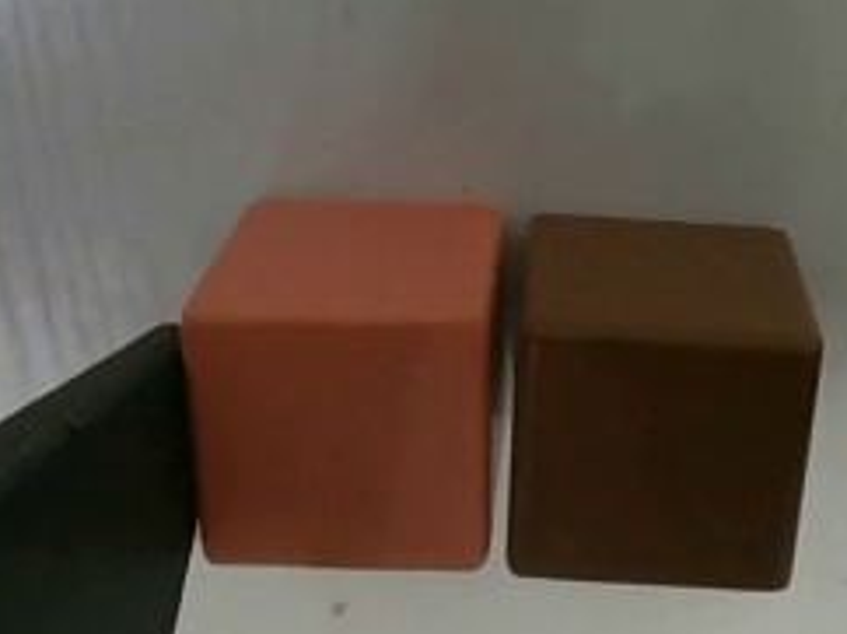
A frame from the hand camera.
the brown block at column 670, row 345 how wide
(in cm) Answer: 2.9 cm
